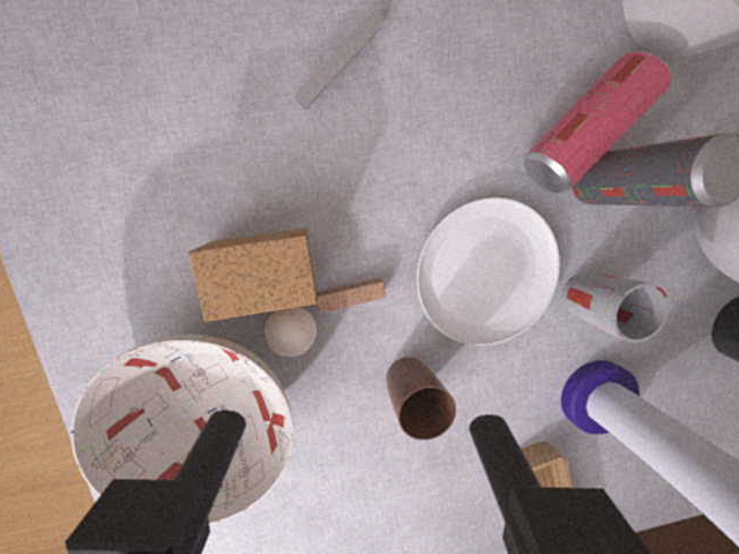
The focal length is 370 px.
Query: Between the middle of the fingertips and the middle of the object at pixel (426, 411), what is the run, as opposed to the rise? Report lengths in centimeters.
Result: Approximately 15.3 centimeters.
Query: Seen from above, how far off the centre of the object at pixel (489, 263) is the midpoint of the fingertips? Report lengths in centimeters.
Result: Approximately 17.5 centimeters.
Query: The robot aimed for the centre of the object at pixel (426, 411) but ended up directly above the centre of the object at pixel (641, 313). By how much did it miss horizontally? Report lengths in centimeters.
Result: Approximately 22.3 centimeters.
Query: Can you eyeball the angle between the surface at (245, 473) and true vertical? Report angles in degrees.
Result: Approximately 28°.
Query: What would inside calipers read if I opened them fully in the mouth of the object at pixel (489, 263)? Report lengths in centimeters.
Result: Approximately 15.5 centimeters.
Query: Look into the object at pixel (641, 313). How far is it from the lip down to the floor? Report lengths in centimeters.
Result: Approximately 7.4 centimeters.
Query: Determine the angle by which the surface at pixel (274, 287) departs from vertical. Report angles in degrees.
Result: Approximately 90°.
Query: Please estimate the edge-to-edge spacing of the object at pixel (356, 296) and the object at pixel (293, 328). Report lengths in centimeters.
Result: Approximately 0.8 centimeters.
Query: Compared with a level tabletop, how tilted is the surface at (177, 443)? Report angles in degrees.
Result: Approximately 45°.
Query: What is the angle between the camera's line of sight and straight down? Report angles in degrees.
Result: Approximately 15°.
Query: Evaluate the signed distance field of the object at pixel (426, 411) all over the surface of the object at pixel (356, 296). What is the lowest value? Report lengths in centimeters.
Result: Approximately 7.6 centimeters.
